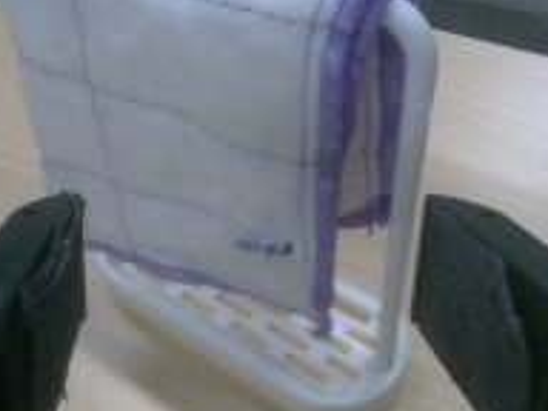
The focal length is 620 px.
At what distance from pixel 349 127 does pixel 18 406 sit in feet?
0.41

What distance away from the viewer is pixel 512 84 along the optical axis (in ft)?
1.37

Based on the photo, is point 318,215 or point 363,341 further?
point 363,341

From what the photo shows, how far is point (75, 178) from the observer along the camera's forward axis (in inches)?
9.74

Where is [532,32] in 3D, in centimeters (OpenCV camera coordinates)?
(57.5, -39.1, 147.6)

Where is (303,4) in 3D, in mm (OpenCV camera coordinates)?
(7, -48, 149)

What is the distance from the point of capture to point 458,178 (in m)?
0.37

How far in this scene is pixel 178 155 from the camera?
0.21 m

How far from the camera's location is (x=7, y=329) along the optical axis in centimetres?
6.5

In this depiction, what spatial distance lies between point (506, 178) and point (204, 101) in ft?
0.77

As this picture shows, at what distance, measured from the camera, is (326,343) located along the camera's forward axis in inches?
11.45

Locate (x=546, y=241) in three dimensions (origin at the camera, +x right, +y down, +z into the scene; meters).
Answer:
(0.137, 0.018, 0.335)

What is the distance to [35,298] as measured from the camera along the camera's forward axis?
0.07 m

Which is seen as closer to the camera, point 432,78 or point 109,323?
point 432,78

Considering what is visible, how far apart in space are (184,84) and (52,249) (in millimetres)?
112

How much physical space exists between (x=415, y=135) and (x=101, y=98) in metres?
0.11

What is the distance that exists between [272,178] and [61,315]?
0.396 feet

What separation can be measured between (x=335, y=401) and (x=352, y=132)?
0.423ft

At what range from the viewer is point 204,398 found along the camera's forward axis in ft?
0.95

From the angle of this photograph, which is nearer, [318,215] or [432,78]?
[432,78]

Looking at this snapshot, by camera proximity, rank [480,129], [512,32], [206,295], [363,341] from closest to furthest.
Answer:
[363,341]
[206,295]
[480,129]
[512,32]

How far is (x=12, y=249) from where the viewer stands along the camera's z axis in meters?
0.08

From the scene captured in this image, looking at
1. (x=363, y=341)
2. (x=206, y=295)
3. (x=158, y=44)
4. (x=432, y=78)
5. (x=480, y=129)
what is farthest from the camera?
(x=480, y=129)
